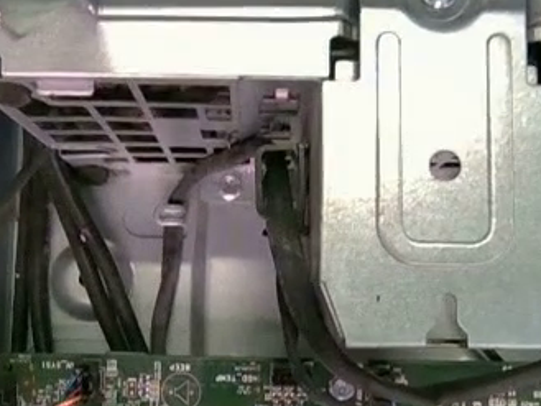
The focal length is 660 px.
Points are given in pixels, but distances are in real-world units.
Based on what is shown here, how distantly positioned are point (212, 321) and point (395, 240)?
0.348 feet

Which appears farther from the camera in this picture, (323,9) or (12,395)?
(12,395)

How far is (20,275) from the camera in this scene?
21.6 centimetres

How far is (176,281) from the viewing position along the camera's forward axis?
0.724 ft

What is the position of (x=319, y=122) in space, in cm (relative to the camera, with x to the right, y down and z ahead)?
(1.0, -1.6, 13.3)

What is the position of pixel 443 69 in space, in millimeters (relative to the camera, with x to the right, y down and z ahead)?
(34, -26, 133)

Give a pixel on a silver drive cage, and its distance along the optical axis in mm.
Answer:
(441,150), 131 mm

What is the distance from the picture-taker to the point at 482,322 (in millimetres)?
126

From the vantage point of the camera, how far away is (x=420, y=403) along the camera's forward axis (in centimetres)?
18.3

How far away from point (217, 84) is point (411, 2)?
42 mm

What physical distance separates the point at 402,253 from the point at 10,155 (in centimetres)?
14.2

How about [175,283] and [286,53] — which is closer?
[286,53]

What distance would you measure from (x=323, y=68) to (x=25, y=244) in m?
0.133

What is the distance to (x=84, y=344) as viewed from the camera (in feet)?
0.712

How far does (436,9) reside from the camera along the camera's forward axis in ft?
0.441

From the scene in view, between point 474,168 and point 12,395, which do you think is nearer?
point 474,168

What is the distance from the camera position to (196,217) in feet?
0.733

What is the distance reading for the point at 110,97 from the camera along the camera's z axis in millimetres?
149
